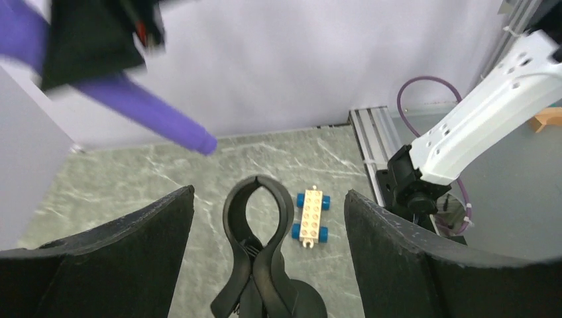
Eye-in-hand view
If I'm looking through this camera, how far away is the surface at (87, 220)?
That's 0.578 m.

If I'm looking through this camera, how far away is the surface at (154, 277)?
That's 0.103 m.

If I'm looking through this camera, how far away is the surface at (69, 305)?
That's 0.064 m.

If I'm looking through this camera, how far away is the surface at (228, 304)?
That's 0.183 m.

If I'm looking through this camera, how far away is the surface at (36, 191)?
That's 0.613 m.

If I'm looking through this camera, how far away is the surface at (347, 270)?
That's 0.471 m.

